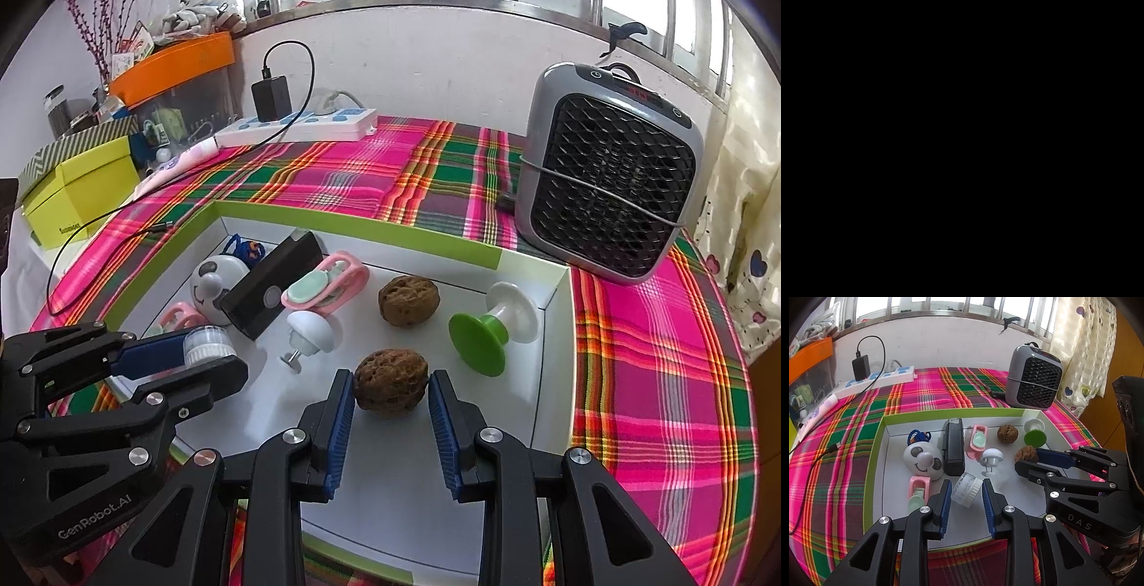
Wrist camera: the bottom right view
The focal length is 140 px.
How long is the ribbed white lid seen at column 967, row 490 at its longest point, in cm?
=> 2.6
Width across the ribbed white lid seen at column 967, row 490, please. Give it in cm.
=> 1.8
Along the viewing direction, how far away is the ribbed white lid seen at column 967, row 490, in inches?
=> 4.0
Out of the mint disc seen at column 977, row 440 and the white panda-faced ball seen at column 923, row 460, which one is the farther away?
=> mint disc
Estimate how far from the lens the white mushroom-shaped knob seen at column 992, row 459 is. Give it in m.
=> 0.140
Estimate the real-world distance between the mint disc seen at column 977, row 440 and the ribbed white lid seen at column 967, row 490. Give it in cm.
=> 6.4
